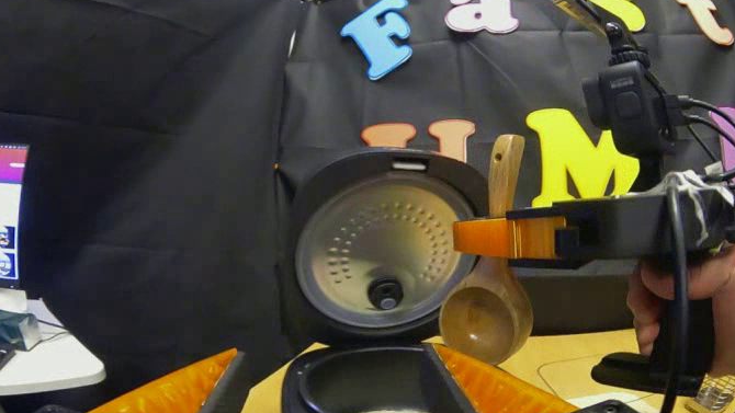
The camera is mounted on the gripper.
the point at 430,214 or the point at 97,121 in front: the point at 430,214
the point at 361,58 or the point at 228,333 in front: the point at 228,333
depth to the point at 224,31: 0.868 m
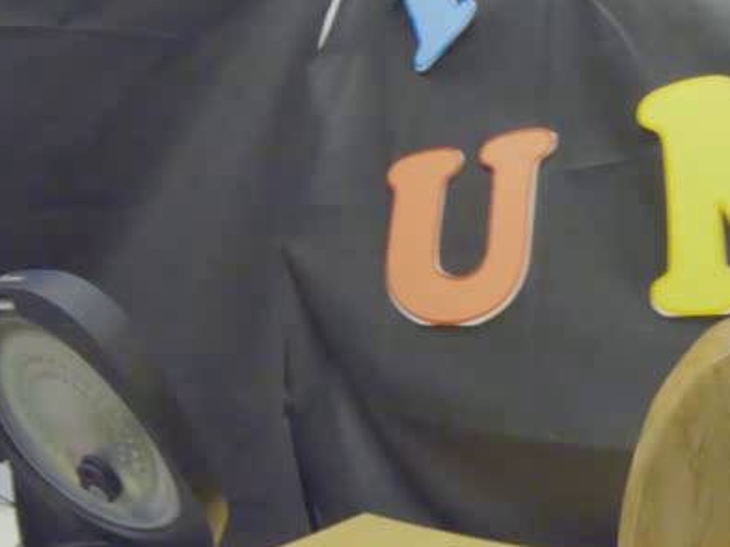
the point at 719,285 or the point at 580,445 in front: the point at 719,285
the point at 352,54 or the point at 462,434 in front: the point at 462,434
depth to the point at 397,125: 1.128 m
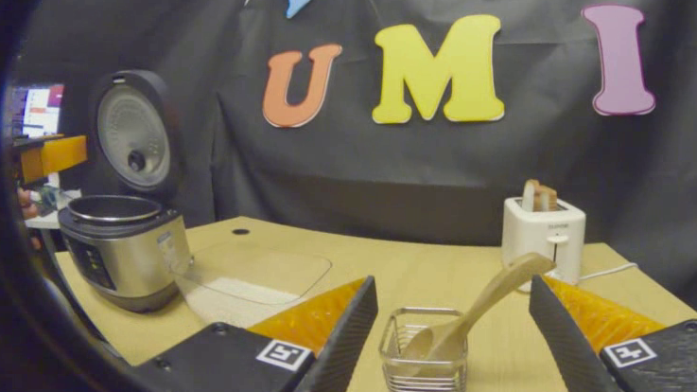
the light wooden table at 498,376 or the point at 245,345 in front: the point at 245,345
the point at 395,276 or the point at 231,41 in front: the point at 395,276
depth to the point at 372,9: 0.835 m
